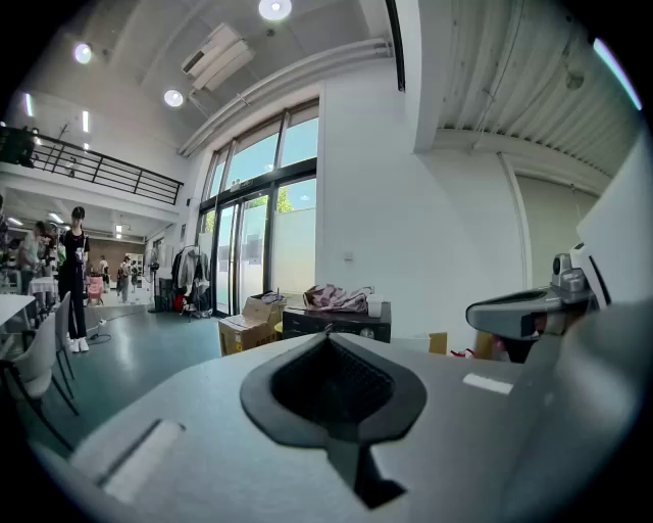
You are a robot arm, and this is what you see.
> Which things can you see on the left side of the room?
People, chairs, tables, a clothes rack and a balcony railing.
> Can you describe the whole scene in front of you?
I'm in a bright, high-ceilinged room with white walls, tall dark-framed windows and a glass door. A pale surface with a dark gripper part fills the foreground, with a cardboard box and a dark case behind it. On the left, several people are standing near chairs and tables, below a balcony with a railing.
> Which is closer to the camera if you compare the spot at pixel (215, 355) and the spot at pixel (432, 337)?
The spot at pixel (432, 337) is the nearer one.
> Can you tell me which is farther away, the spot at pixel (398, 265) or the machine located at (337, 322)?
Probably the spot at pixel (398, 265).
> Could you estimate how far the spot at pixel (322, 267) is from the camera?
Its depth is about 5.5 ft.
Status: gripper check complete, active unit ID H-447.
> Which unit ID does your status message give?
H-447
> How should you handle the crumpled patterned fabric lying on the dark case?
Pinch a fold of it gently and lift it slowly so it doesn't snag.
